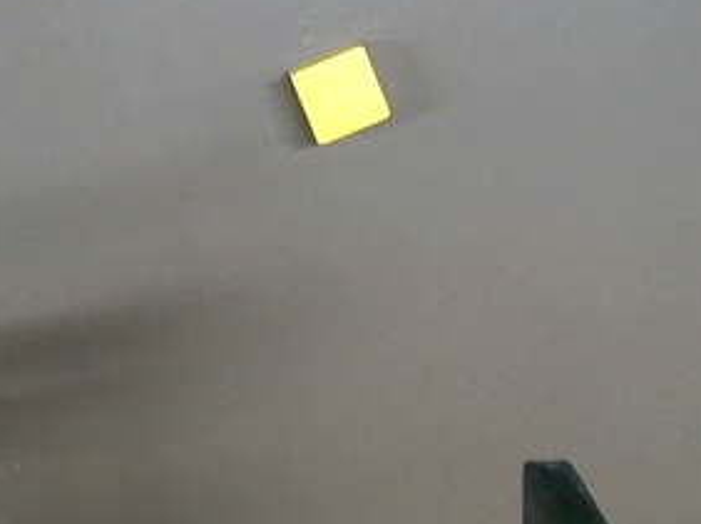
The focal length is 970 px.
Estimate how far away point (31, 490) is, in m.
0.696
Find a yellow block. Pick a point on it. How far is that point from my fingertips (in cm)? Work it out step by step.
Where the fingertips would meet: at (241, 480), depth ≈ 16.4 cm
Yellow block: at (339, 90), depth ≈ 65.3 cm
Forward = object depth - fingertip depth = 65.3 - 16.4 = 48.9 cm
Right of the fingertips ≈ 3.4 cm
Down from the fingertips ≈ -8.7 cm
Distance = sqrt(forward^2 + right^2 + down^2) = sqrt(48.9^2 + 3.4^2 + (-8.7)^2) = 49.8 cm
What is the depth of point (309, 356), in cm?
68.9
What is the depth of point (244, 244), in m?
0.677
